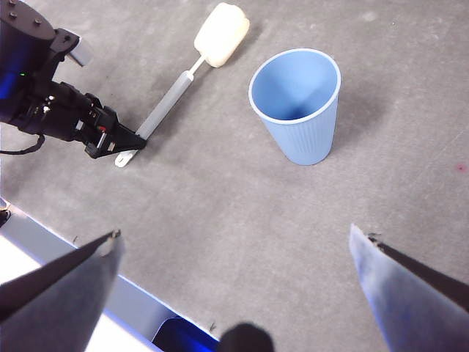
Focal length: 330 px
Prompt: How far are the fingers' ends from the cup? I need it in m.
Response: Measured from the fingertips, the cup is 0.247 m away.

